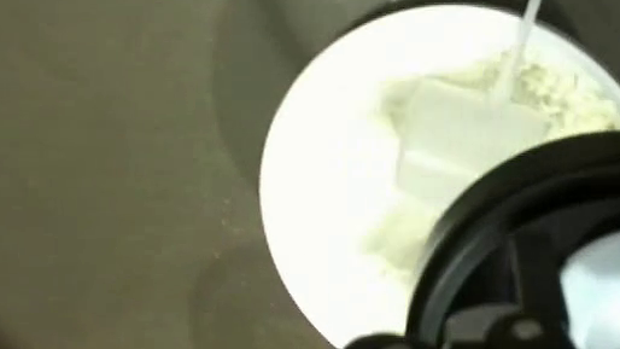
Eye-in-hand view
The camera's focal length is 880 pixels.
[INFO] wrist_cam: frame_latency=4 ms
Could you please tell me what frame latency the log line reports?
The log line reports a frame latency of 4 ms.
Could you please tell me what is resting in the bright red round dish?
The dish is white, not red.
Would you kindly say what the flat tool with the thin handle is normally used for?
It is normally used for scooping, stirring or spreading things.
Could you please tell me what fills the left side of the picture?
A plain brownish-grey surface
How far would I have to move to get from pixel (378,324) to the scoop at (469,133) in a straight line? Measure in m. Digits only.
0.091
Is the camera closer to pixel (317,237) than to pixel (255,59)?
Yes.
